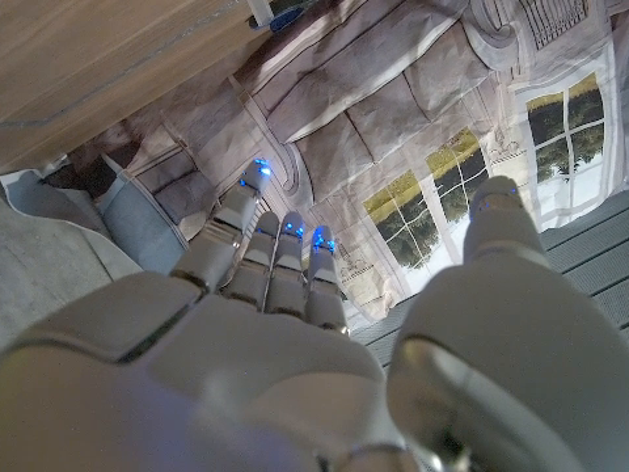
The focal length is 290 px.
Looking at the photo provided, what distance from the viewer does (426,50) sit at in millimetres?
740

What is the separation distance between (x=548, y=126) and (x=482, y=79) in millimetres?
230

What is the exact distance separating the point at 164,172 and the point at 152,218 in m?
0.117

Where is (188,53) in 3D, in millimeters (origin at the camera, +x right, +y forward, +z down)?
(-223, 526, -298)

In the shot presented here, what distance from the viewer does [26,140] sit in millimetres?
498

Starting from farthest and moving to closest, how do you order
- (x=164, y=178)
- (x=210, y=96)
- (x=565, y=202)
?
(x=565, y=202) > (x=164, y=178) > (x=210, y=96)

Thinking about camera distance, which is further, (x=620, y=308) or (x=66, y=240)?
(x=620, y=308)

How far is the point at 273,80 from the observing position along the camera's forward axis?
70.1 cm

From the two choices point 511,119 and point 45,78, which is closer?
point 45,78

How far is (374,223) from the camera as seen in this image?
80.5 centimetres

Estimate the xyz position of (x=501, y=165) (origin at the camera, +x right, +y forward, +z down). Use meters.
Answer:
(0.546, 0.855, -0.188)

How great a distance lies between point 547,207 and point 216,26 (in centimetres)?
102.4

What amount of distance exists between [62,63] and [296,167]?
524 millimetres

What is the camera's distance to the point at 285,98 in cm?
73.2

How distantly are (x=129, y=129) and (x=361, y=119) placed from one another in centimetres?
56.7

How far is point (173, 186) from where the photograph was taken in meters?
0.772

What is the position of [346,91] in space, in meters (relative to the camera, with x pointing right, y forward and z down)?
(0.082, 0.749, -0.338)

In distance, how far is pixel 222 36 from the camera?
1.768 ft

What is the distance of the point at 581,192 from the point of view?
882 millimetres

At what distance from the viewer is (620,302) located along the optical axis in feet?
4.551

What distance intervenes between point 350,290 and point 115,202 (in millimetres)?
668

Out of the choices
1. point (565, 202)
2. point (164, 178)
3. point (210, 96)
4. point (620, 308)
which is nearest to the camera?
point (210, 96)

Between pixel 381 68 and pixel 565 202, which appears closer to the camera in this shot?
pixel 381 68
